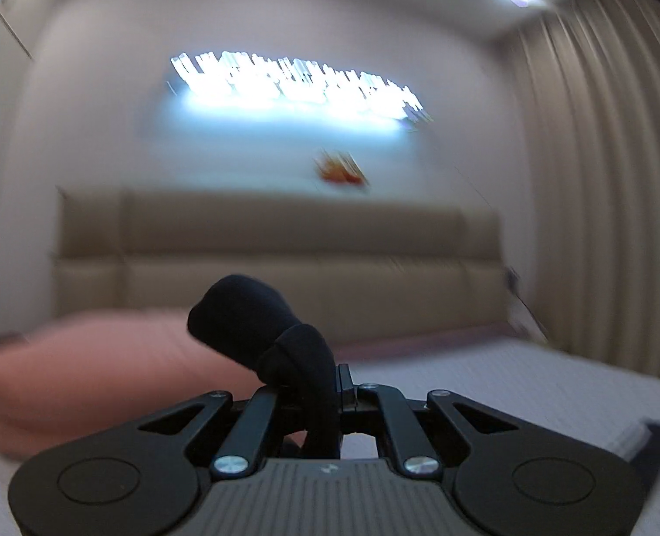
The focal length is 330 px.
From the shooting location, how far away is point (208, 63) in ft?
3.718

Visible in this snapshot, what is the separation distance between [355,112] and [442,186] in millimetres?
597

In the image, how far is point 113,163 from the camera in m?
1.055

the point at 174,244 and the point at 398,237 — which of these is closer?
the point at 174,244

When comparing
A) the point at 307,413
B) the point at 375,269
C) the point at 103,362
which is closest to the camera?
the point at 307,413

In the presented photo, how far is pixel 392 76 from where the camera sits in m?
1.541

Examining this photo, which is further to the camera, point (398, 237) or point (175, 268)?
point (398, 237)

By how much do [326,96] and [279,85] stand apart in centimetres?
23.4

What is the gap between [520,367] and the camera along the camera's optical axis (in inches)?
37.99

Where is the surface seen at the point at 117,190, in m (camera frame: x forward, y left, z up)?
(0.905, 0.708, 0.274)

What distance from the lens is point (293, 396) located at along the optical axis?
10.0 cm

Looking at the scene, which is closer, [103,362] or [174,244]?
[103,362]

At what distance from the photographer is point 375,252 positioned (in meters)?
1.284

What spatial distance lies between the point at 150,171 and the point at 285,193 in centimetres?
56.3

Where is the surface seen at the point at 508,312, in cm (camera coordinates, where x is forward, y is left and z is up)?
(158.9, -98.1, -22.9)

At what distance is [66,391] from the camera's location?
0.393 m

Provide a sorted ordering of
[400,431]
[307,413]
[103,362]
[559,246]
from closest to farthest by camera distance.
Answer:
1. [400,431]
2. [307,413]
3. [103,362]
4. [559,246]

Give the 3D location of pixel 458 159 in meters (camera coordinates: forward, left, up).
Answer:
(1.683, -0.722, 0.626)

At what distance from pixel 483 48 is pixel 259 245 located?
2236 millimetres

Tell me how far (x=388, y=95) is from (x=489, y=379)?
1401 mm

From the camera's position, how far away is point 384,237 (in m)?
1.299

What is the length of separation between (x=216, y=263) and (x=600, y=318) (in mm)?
1841

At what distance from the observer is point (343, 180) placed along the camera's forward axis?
136.4cm
